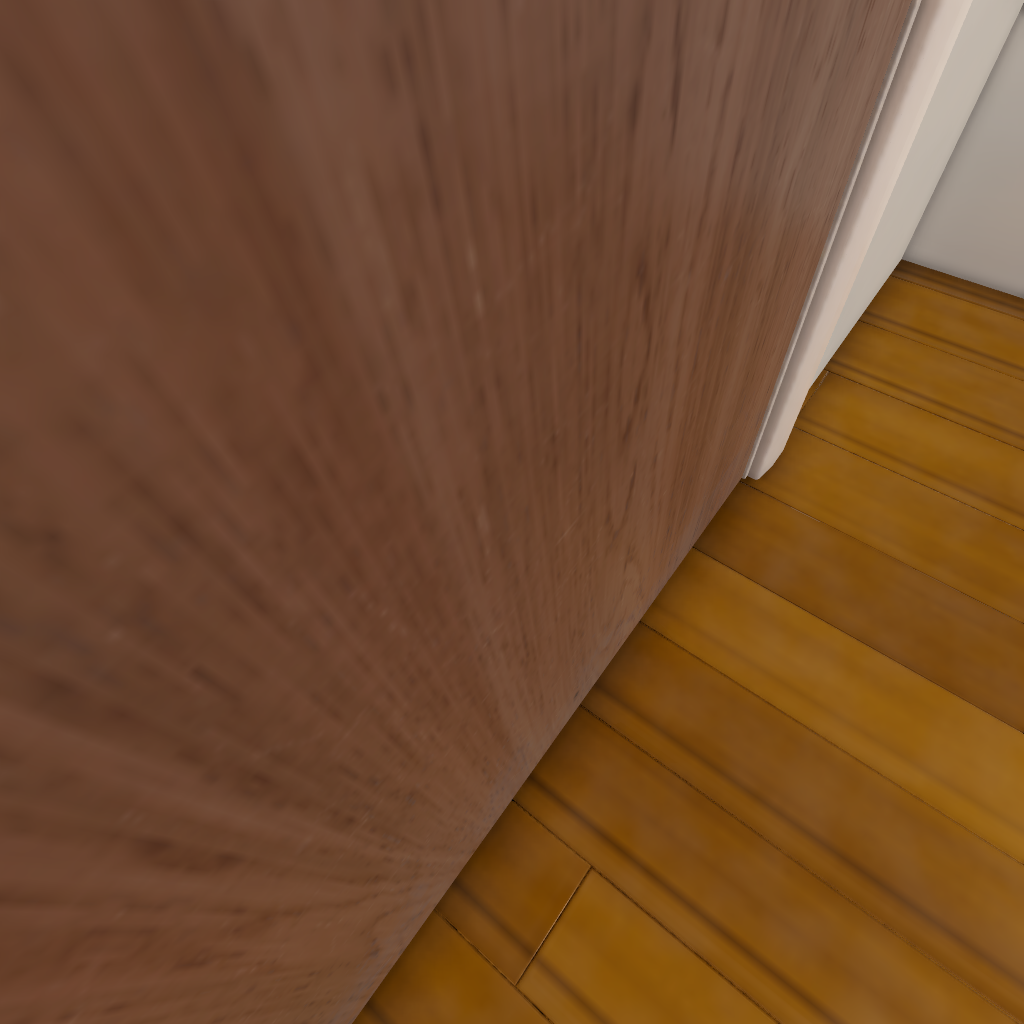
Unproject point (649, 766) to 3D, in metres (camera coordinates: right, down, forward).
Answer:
(0.107, 0.197, 0.504)

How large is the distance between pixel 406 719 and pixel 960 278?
84.0cm

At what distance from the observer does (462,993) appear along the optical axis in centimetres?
43.8

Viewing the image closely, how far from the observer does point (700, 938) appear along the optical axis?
0.443 metres

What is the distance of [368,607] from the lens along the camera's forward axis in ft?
0.585

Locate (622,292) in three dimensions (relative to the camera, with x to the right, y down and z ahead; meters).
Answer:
(0.036, -0.071, 0.209)

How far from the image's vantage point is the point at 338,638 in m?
0.174

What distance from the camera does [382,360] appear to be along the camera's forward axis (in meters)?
0.133

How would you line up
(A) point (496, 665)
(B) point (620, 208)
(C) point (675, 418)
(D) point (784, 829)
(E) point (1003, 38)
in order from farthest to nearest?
(E) point (1003, 38) → (D) point (784, 829) → (C) point (675, 418) → (A) point (496, 665) → (B) point (620, 208)

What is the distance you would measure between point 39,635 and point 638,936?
0.468 meters

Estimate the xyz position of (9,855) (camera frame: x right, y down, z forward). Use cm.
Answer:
(-9.1, 6.3, 11.8)

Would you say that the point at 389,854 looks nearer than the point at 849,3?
No

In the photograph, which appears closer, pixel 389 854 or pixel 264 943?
pixel 264 943

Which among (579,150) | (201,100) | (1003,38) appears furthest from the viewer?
(1003,38)

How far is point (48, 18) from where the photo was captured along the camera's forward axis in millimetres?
67

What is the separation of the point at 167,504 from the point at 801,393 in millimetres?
548

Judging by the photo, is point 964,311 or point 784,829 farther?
point 964,311

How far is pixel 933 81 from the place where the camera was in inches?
14.03

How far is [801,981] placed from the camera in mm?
425

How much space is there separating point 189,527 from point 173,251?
47 millimetres

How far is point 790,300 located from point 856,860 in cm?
38.9

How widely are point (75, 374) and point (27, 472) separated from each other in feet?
0.049

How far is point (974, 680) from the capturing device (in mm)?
517
